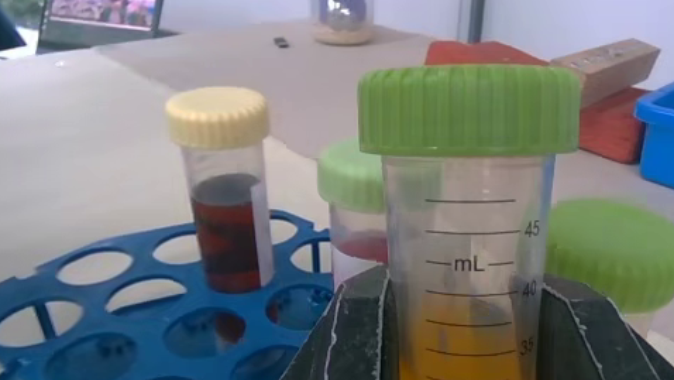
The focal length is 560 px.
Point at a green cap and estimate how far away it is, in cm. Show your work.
Pixel: (473, 109)
Edges: (360, 110), (578, 110)
Size in the image = 578 - 360 = 218 px
Physical size ~ 3.1 cm
Depth = focal length * physical size / size in the image = 560 * 3.1 / 218 = 8.0 cm
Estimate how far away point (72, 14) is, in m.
1.060
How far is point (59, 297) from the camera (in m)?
0.211
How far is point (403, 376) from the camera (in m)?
0.089
